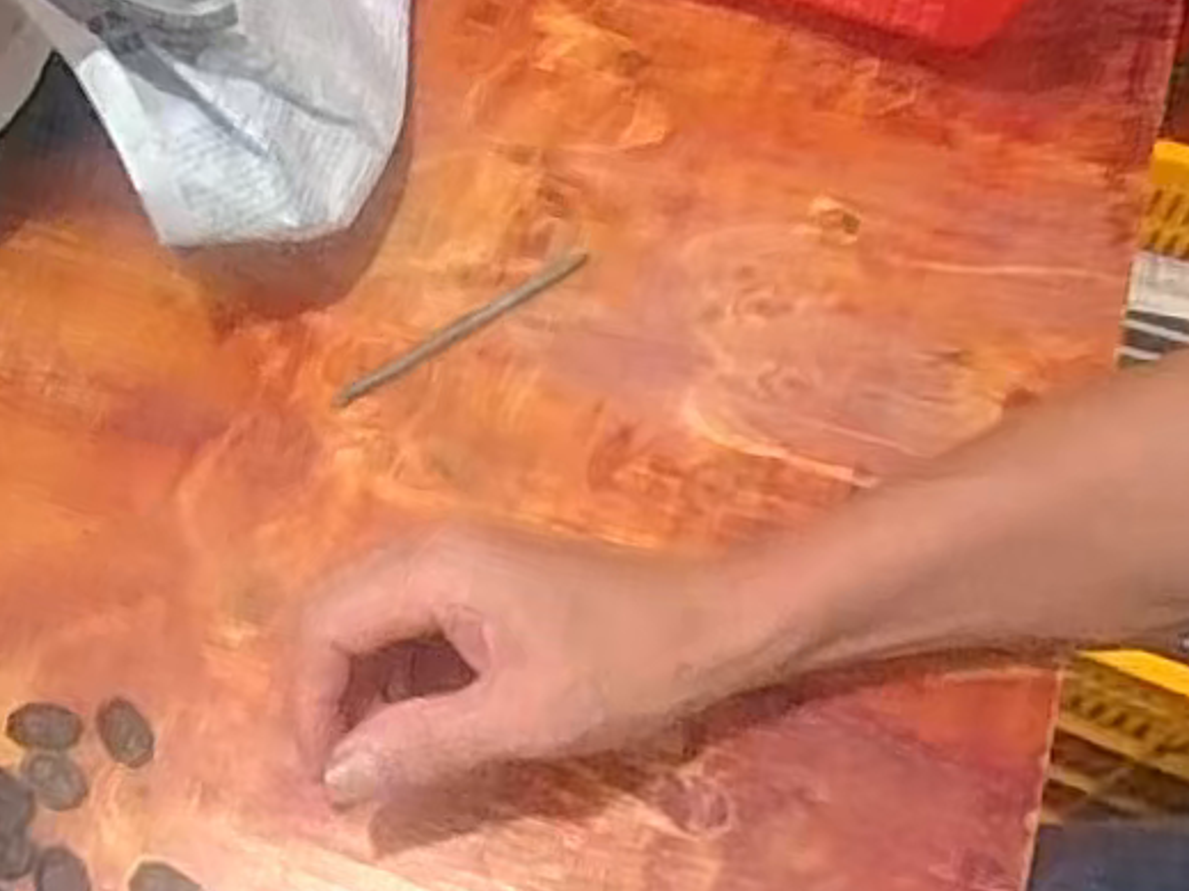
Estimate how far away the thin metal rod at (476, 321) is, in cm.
50.8
